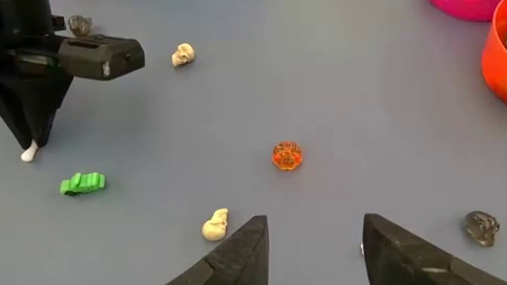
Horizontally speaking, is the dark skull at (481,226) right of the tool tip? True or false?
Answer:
True.
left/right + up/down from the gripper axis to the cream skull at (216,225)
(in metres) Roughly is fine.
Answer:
0.06 metres left, then 0.06 metres down.
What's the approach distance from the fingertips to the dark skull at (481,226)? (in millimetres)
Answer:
~107 millimetres.
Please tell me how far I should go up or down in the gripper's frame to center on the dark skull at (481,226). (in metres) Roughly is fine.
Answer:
0.06 metres down.
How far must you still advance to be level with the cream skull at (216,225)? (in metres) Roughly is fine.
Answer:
~0.12 metres.
